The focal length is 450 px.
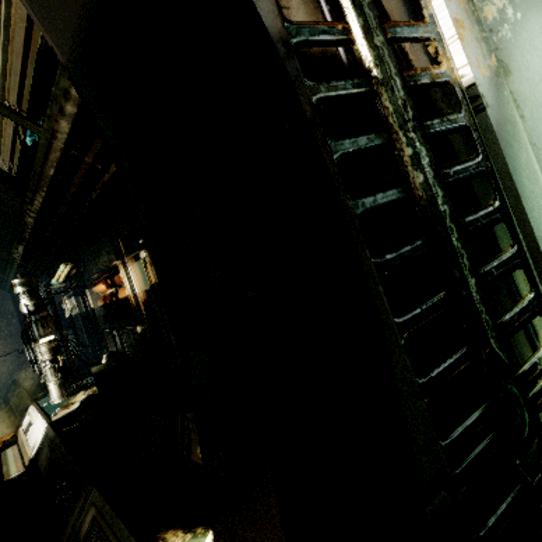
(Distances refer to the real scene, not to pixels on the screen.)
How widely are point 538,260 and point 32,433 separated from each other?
8512 millimetres

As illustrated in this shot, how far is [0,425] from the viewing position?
10.9 meters

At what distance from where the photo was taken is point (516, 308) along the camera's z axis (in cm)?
111

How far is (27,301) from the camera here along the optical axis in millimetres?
8334

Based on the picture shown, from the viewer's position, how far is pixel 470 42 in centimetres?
115

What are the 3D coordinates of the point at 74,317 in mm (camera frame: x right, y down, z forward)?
(-5815, 1281, 13400)

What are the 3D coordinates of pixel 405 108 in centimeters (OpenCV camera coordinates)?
(31, -38, 101)

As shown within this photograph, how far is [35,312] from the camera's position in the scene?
795cm

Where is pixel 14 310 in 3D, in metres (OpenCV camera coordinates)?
(-9.24, 1.31, 16.25)

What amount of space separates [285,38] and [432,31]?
0.54m

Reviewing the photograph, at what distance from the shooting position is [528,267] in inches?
46.0

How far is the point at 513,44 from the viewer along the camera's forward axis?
1336mm

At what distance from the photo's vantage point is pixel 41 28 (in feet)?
2.69

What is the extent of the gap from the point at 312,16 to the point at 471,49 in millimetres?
519

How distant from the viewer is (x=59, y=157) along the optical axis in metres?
4.42
